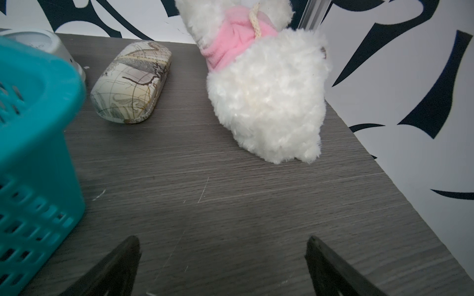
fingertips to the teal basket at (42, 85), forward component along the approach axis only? Close to 17 millimetres.
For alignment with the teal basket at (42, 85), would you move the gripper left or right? Should be left.
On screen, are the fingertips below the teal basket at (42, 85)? Yes.
